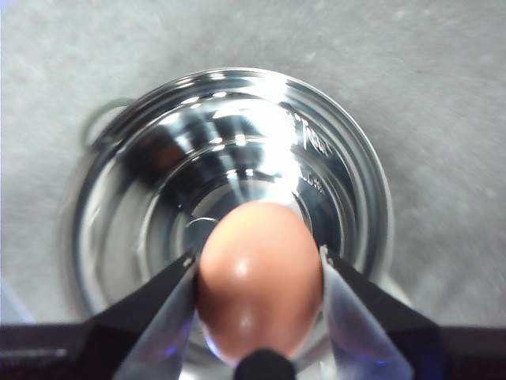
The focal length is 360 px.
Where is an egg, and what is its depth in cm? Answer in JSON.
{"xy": [261, 276], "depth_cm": 10.4}
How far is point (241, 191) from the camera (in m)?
0.372
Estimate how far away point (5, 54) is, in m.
0.532
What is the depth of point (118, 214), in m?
0.302
